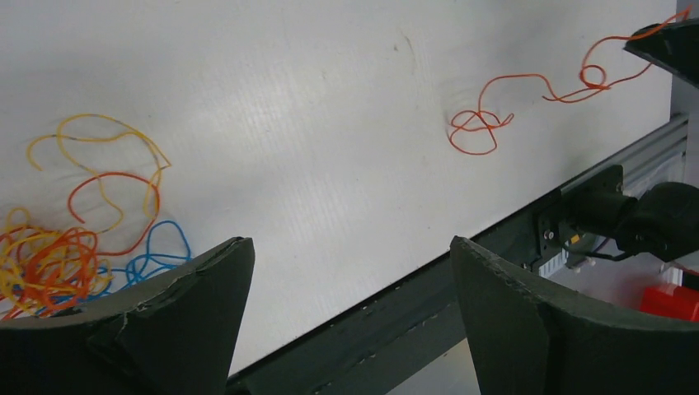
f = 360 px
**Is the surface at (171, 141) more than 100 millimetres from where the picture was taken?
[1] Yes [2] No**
[1] Yes

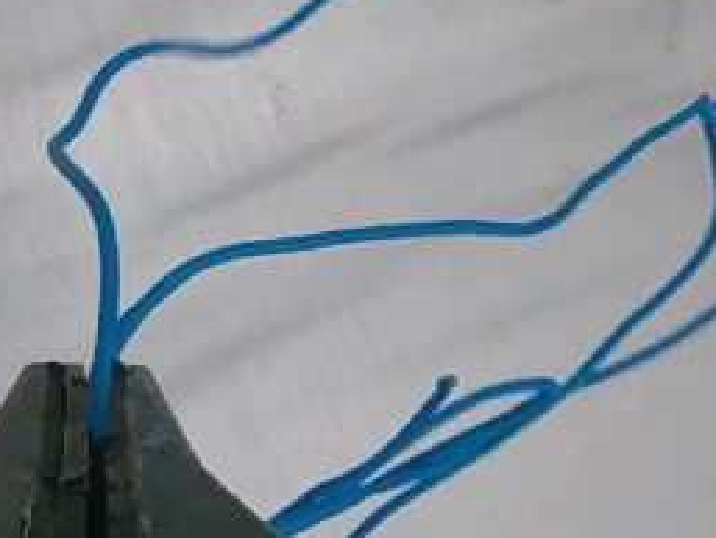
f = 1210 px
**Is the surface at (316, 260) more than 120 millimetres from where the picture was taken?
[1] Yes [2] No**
[1] Yes

